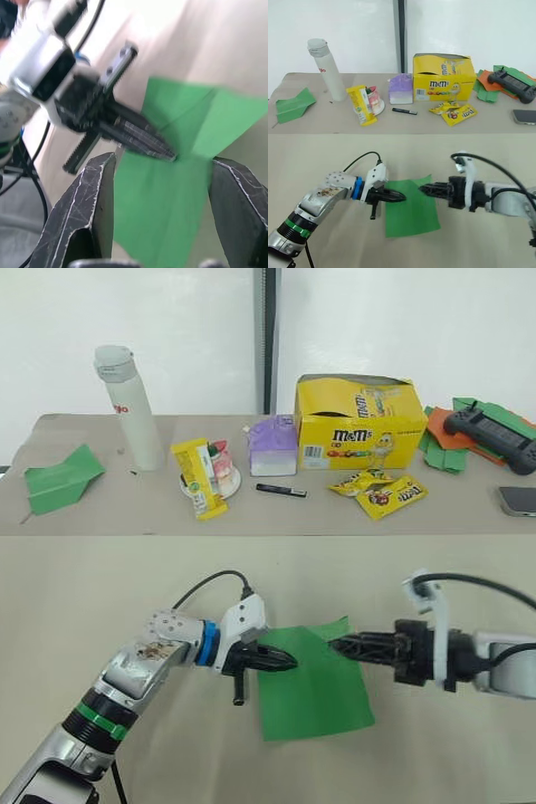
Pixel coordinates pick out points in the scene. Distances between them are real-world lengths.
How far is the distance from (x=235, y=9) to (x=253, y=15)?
18mm

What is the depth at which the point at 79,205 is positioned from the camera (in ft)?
0.21

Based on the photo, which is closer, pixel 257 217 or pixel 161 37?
pixel 257 217

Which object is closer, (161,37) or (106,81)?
(106,81)

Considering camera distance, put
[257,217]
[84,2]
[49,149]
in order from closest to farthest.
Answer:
[257,217]
[84,2]
[49,149]

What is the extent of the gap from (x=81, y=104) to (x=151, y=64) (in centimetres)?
9.8

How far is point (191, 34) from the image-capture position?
0.671ft

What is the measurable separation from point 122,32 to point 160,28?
0.07 meters

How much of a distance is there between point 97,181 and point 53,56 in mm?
104

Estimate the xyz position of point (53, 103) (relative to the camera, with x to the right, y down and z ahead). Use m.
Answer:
(-0.060, -0.023, 0.179)

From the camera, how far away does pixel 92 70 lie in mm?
189

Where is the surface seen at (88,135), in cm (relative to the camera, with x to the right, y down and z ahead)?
(-3.8, 0.1, 20.1)

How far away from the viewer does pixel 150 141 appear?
168 millimetres

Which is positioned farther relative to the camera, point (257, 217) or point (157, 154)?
point (157, 154)

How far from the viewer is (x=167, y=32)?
23.1 centimetres

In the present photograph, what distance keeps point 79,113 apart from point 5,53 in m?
0.06

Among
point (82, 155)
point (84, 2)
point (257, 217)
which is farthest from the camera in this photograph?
point (82, 155)

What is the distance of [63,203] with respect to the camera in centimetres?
6.6

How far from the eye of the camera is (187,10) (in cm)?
21.6

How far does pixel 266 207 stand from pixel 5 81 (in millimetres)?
156

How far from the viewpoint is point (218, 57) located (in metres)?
0.17

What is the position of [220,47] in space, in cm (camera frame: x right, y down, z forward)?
(6.6, -6.6, 17.7)

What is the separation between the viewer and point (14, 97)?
22.3cm
